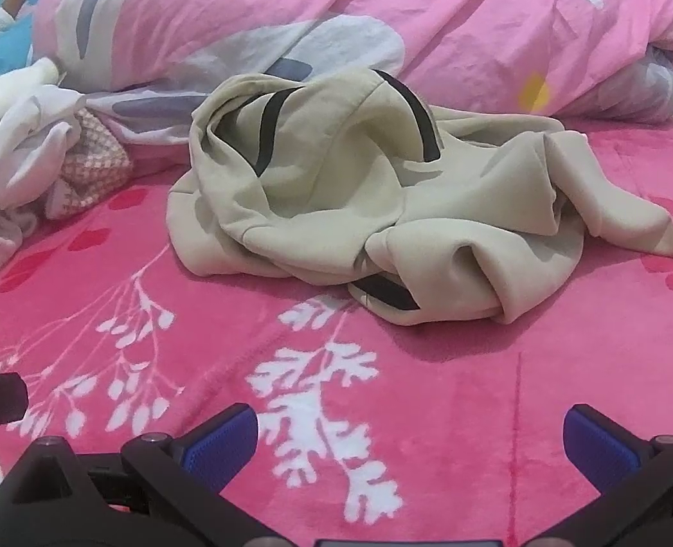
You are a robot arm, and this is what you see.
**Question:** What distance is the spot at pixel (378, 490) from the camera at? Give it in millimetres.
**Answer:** 214

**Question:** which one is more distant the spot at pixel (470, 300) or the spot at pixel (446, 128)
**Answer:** spot at pixel (446, 128)

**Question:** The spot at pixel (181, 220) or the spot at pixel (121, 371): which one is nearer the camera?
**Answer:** spot at pixel (121, 371)

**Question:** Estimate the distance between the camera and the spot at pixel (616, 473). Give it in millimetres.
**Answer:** 90

